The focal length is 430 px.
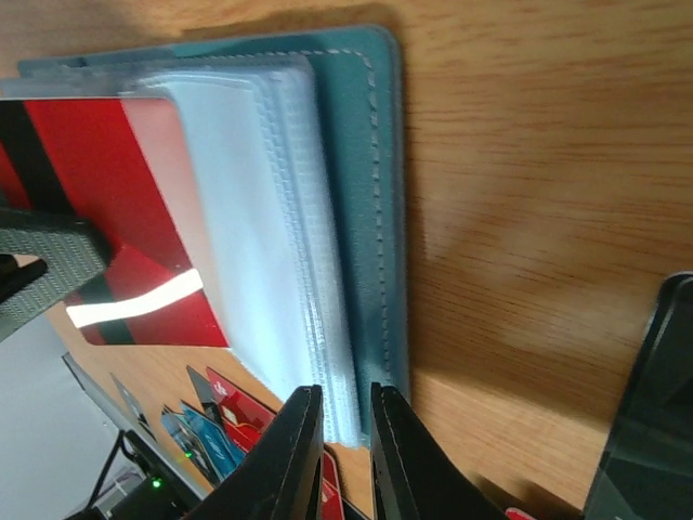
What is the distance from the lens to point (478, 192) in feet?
0.22

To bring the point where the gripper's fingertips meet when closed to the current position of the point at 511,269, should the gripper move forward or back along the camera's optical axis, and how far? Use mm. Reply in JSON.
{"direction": "back", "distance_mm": 25}

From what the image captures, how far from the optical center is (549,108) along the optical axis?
5.4 centimetres

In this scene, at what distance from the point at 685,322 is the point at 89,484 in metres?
0.97

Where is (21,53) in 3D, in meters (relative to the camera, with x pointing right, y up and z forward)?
(-0.125, 0.079, 0.163)

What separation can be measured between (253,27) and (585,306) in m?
0.08

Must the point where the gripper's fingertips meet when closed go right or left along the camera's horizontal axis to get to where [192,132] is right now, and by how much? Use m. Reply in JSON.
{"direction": "left", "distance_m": 0.035}

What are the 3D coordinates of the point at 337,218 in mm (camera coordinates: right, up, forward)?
(-1, 8, 83)

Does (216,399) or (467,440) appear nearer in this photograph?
(467,440)

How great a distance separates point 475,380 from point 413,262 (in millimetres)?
29

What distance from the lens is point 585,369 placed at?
0.230ft

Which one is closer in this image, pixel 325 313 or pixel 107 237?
pixel 325 313

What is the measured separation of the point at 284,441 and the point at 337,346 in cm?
3.0

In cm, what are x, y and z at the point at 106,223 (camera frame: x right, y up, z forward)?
(-6.7, 0.9, 12.0)

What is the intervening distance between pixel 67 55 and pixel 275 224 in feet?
0.36

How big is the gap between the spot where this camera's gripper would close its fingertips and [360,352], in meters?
0.01

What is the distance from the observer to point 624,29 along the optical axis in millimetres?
46

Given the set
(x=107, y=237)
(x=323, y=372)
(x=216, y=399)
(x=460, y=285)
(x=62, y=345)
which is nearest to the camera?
(x=460, y=285)

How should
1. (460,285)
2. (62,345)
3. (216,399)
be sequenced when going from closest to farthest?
(460,285)
(216,399)
(62,345)

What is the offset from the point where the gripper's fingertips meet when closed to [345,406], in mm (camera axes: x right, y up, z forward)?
(0, -2, 8)

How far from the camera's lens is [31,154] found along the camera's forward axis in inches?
4.29

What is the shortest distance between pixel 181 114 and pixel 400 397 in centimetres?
7.8

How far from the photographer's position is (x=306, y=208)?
0.08 meters

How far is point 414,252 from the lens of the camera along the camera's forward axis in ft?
0.27

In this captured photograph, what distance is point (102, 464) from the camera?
0.78m

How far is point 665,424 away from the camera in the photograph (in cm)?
6.5
